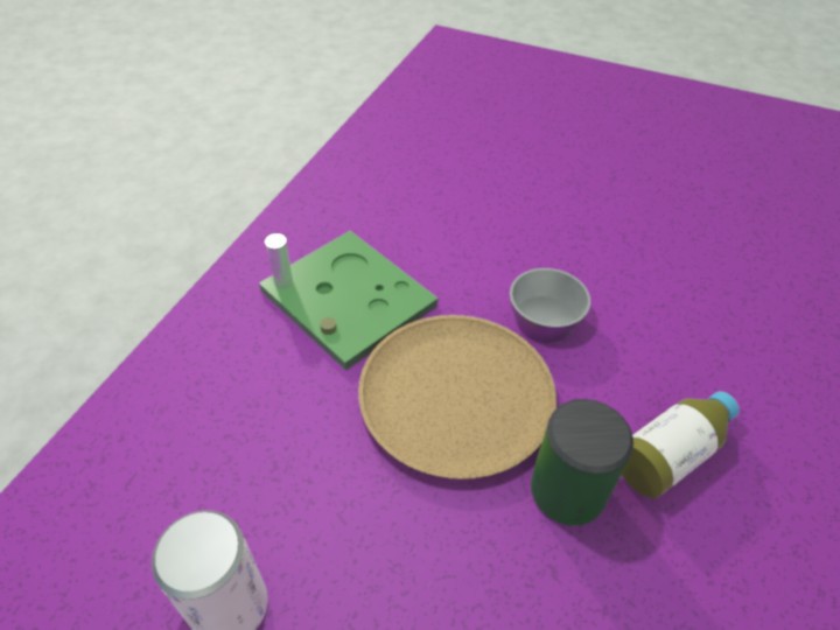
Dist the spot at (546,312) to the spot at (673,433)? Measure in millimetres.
225 mm.
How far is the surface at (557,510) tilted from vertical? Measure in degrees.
0 degrees.
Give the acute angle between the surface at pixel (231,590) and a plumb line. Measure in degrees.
0 degrees.
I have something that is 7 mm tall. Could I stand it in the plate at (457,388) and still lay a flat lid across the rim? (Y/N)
Y.
